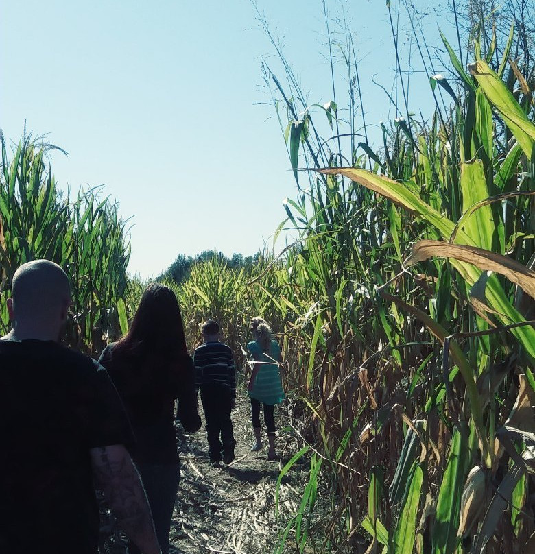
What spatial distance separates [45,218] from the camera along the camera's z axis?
378 centimetres

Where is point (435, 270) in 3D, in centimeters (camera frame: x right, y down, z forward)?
(54, -2, 196)

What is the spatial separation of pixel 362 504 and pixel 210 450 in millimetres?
3867

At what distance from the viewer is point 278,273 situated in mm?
7938

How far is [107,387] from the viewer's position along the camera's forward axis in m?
1.84

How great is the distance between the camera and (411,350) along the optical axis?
211 cm

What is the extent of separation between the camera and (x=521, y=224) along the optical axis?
1.51m

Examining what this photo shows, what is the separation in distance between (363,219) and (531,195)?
4.39ft

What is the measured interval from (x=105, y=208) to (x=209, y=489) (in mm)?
2674

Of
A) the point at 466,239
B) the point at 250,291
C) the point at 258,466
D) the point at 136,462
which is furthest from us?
the point at 250,291

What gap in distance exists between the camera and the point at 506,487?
50.1 inches

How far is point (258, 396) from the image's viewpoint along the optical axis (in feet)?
22.3

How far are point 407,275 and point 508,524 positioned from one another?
982 millimetres

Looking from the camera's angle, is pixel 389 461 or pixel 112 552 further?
pixel 112 552

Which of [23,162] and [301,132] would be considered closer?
[301,132]

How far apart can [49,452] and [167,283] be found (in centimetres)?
1770

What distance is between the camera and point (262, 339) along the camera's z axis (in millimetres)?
6699

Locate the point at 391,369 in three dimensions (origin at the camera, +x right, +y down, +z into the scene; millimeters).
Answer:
(451, 339, 2229)

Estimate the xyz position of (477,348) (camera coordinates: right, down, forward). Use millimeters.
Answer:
(490, 168, 1430)

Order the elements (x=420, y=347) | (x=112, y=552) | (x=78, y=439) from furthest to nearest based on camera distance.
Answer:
(x=112, y=552) > (x=420, y=347) > (x=78, y=439)

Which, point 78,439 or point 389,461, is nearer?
point 78,439

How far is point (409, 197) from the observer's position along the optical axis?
1381mm

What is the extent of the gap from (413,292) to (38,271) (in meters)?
1.27
